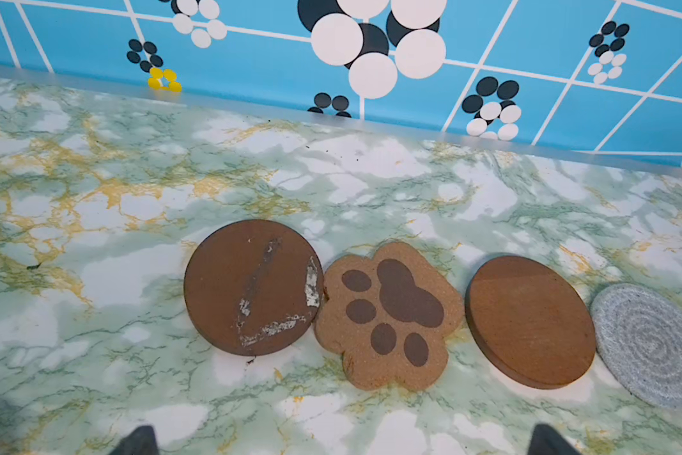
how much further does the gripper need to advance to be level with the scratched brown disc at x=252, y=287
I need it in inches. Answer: Approximately 8.7 in.
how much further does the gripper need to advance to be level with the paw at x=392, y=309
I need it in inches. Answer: Approximately 8.7 in.
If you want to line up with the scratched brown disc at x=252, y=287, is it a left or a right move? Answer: Left, as far as I can tell.
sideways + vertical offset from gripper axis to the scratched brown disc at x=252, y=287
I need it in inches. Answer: It's 2.6 in to the left and 4.9 in down.
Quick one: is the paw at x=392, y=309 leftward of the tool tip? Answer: no
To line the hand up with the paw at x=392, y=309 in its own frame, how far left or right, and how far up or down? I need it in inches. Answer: To center the paw at x=392, y=309 on the tool axis, the gripper moves 1.9 in to the right and 5.8 in down.
